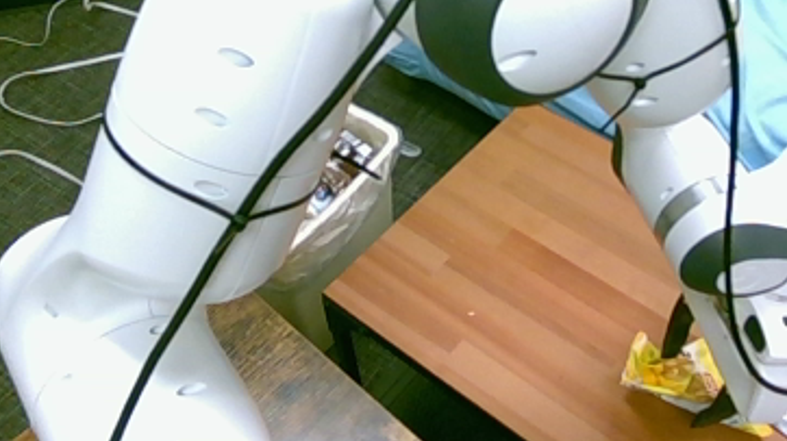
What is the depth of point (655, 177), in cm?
71.3
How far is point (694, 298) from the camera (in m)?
0.871
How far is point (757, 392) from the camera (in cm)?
75.2
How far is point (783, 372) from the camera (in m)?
0.741
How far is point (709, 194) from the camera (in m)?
0.676
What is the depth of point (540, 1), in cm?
34.0
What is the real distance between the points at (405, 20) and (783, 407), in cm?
56.6
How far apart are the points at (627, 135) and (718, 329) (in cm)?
23.8
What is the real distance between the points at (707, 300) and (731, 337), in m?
0.052
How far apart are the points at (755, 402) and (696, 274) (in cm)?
16.9
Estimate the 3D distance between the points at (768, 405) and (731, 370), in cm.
5.5
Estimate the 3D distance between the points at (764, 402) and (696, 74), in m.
0.391
